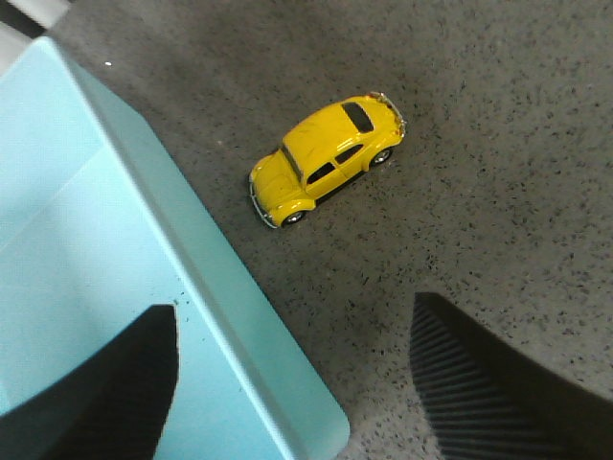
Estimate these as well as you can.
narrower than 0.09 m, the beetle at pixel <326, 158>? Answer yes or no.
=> Yes.
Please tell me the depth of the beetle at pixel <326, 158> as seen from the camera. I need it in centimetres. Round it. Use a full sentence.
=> Relative to the camera, the beetle at pixel <326, 158> sits at a depth of 28 cm.
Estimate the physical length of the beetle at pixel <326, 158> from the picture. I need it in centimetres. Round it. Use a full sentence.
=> The longest visible dimension of the beetle at pixel <326, 158> is 11 cm.
